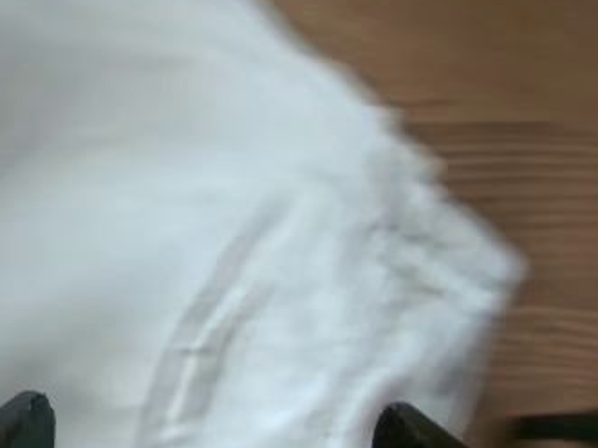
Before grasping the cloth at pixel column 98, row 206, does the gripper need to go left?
Yes

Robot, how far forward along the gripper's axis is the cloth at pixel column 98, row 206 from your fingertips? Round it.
The cloth at pixel column 98, row 206: 6 in.

